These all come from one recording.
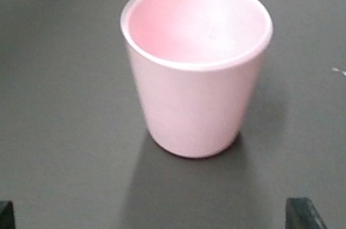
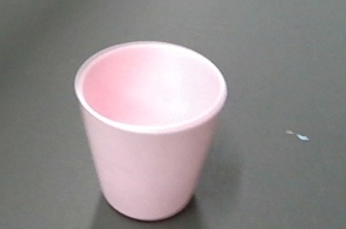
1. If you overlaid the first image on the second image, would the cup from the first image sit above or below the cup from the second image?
above
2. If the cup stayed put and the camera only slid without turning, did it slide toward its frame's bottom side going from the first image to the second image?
no
